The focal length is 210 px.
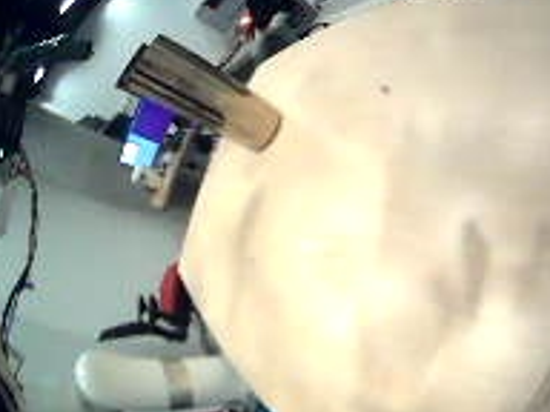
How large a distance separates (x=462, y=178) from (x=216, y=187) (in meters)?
0.590

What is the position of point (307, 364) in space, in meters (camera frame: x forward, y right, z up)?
(0.202, 0.025, -0.175)

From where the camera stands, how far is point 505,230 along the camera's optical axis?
3.48 inches

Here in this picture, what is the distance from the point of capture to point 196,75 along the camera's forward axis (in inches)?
13.93

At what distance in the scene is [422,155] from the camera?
16.4 cm

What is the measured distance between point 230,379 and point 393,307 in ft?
1.117

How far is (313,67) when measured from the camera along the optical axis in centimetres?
41.2

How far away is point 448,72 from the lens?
6.25 inches

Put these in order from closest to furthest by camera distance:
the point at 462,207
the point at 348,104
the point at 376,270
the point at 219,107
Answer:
1. the point at 462,207
2. the point at 376,270
3. the point at 348,104
4. the point at 219,107

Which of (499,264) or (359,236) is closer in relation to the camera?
(499,264)

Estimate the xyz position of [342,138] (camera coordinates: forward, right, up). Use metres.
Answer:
(0.267, 0.084, 0.090)

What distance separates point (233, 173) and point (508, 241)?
1.766 ft

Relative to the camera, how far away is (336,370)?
17.1cm

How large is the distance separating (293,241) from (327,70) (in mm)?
322

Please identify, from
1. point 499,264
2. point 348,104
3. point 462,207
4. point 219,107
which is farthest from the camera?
point 219,107

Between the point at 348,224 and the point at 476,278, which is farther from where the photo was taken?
the point at 348,224

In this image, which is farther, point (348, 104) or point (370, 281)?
point (348, 104)

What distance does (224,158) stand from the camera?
64.9 centimetres

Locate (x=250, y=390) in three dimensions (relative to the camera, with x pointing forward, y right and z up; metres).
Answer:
(0.294, -0.064, -0.298)

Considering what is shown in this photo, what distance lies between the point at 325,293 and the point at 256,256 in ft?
0.519

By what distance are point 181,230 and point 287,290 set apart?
3090 millimetres

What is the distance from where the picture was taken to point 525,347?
0.052 meters

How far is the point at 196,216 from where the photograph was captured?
0.725 meters
